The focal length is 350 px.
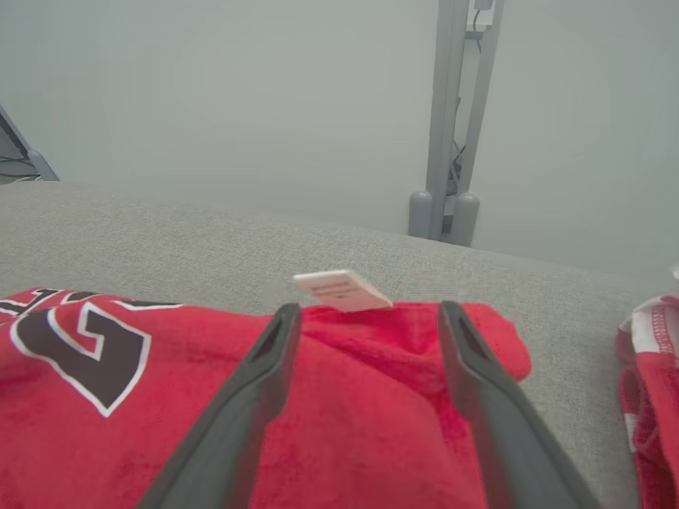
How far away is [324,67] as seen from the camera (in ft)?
1.674

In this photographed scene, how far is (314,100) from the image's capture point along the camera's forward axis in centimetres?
54.9

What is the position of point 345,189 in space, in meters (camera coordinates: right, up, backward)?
(0.011, 0.119, -0.644)

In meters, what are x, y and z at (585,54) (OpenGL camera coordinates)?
(0.293, 0.240, -0.392)

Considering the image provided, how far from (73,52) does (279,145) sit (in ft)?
1.341

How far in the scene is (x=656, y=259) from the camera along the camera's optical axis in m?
0.524

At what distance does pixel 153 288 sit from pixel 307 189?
0.428 metres

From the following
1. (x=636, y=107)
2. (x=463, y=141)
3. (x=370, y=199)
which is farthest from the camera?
(x=370, y=199)

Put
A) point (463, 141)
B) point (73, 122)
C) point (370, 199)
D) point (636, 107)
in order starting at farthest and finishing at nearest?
1. point (73, 122)
2. point (370, 199)
3. point (463, 141)
4. point (636, 107)

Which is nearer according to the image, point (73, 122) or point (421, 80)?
point (421, 80)

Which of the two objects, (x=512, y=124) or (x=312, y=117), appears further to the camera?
(x=312, y=117)

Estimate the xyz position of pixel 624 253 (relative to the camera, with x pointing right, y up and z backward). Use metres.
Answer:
(0.468, 0.002, -0.538)

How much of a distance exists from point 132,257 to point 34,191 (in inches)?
9.25

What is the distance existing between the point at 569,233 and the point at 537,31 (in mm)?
316

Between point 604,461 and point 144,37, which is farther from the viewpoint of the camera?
point 144,37

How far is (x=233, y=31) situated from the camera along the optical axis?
520 mm

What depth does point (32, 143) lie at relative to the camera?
0.860m

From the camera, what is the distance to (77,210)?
0.395 metres

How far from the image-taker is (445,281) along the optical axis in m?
0.289

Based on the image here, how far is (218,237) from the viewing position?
0.341 m

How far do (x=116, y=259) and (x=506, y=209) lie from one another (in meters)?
0.542

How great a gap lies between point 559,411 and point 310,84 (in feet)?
1.696

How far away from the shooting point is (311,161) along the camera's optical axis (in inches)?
24.78
